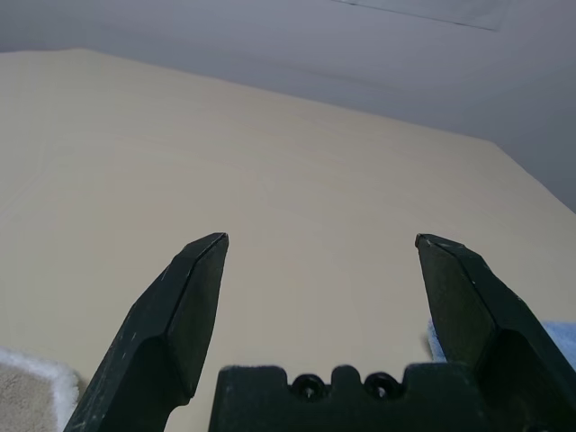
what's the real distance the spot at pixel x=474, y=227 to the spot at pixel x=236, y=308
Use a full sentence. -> In the real scene, the spot at pixel x=474, y=227 and the spot at pixel x=236, y=308 are separated by 34.3 centimetres, point to point.
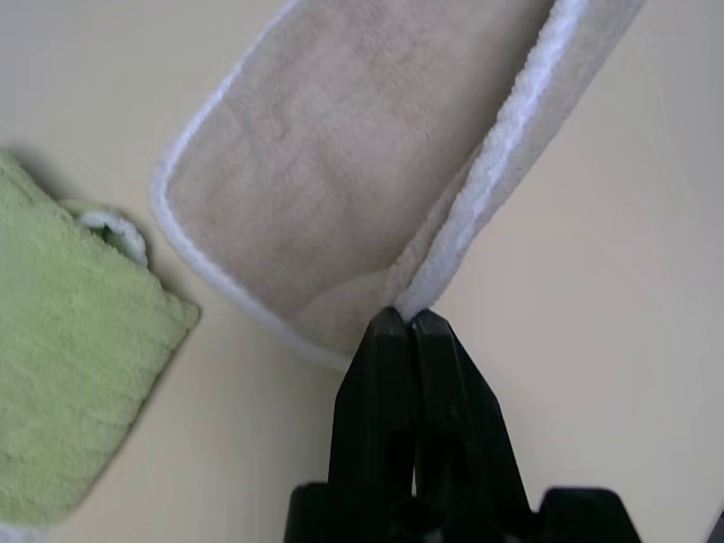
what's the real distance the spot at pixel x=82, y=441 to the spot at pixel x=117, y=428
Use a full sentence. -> In the real scene, the spot at pixel x=82, y=441 and the spot at pixel x=117, y=428 are separated by 1.3 centimetres, point to point.
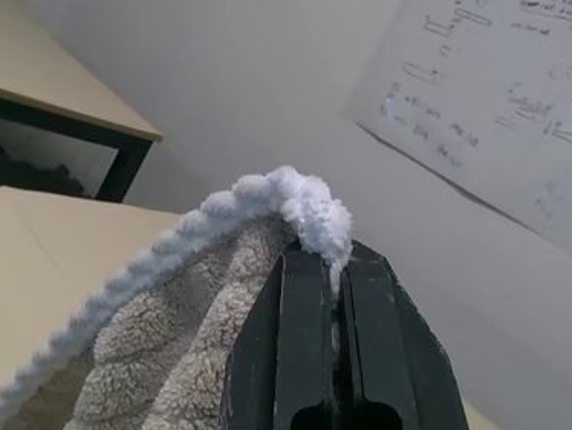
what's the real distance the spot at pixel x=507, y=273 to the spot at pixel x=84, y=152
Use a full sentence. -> In the real scene, the spot at pixel x=507, y=273 and the spot at pixel x=84, y=152 are separated by 165.0 centimetres, point to point.
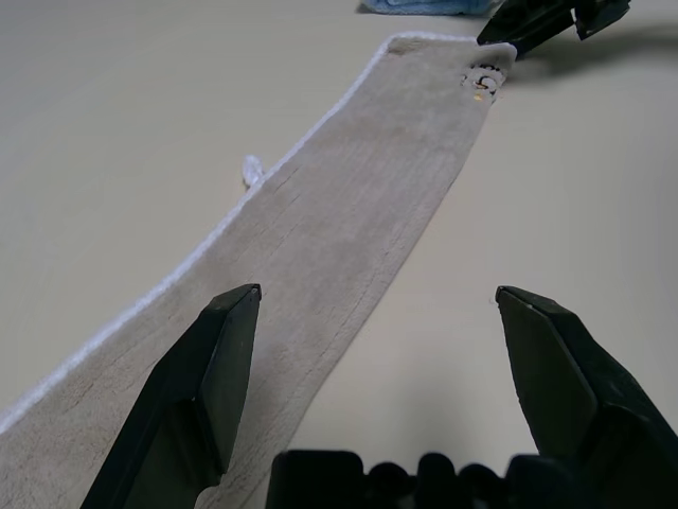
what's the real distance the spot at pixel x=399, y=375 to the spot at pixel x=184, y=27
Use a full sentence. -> In the real scene, the spot at pixel x=399, y=375 and the spot at pixel x=184, y=27 are separated by 53.6 centimetres, point to point.
